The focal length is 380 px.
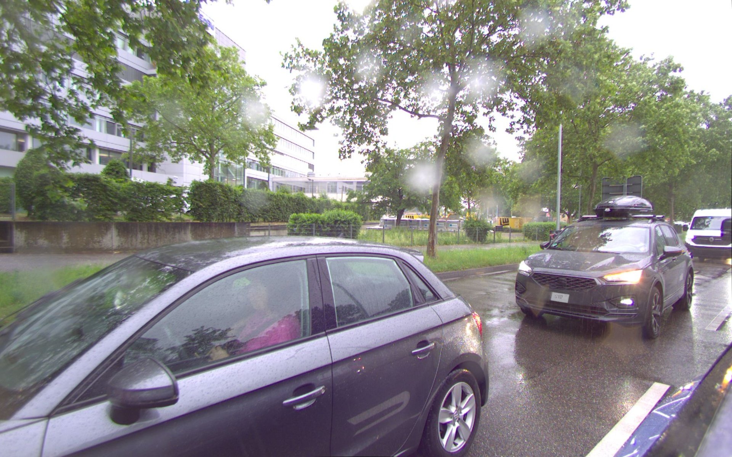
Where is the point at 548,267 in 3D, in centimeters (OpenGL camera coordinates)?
(276, -62, -557)

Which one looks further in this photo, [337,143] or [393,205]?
[393,205]

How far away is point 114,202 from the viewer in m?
15.2

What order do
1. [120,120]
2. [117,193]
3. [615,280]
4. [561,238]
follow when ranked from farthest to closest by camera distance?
[117,193] → [120,120] → [561,238] → [615,280]

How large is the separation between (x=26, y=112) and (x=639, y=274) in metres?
10.3

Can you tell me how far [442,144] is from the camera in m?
14.3

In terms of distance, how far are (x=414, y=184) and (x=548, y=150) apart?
1179 centimetres

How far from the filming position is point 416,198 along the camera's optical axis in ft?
115

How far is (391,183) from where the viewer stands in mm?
33071

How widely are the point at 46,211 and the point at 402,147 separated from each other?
2909 cm

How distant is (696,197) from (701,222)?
110 feet

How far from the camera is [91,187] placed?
14.5 meters

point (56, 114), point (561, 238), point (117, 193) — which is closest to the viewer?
point (561, 238)

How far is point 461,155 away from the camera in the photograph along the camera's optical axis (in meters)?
15.5

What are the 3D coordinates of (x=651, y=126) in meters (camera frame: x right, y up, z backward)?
(15.28, 4.94, -19.90)

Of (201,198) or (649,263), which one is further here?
(201,198)

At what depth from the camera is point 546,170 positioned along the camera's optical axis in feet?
88.1

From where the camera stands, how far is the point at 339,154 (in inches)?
567

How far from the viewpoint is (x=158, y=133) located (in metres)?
29.2

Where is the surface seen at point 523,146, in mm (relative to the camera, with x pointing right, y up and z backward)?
(10414, 4834, -24318)

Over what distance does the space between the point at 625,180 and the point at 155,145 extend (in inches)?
1338

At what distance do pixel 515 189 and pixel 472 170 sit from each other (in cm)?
1300

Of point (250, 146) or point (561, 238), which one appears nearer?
point (561, 238)
